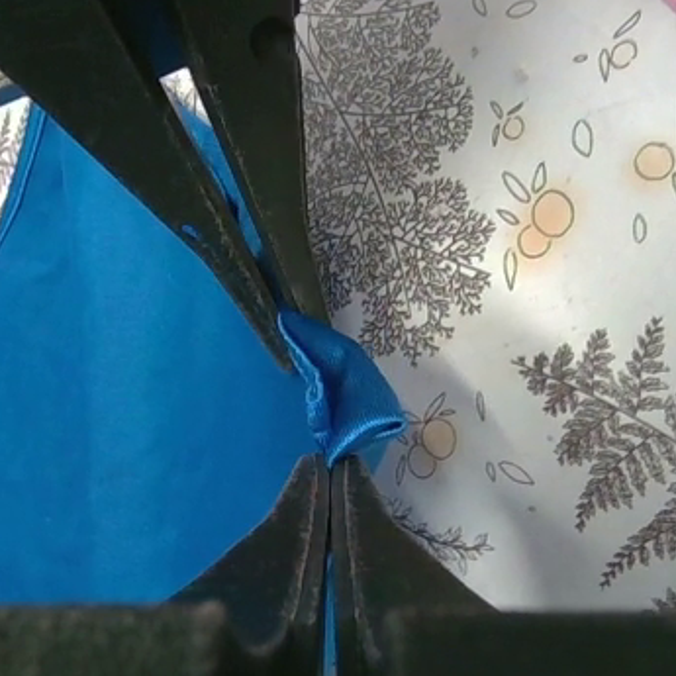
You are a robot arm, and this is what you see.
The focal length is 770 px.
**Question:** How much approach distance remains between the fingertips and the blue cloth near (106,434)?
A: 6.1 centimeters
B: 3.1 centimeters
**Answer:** A: 6.1 centimeters

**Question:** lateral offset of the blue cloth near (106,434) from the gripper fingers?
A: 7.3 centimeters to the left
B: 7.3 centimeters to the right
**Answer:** A: 7.3 centimeters to the left

